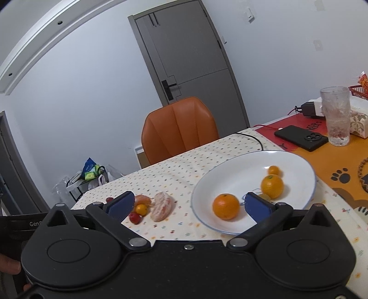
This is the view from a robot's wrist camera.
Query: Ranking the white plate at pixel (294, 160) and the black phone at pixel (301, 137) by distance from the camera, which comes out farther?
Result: That would be the black phone.
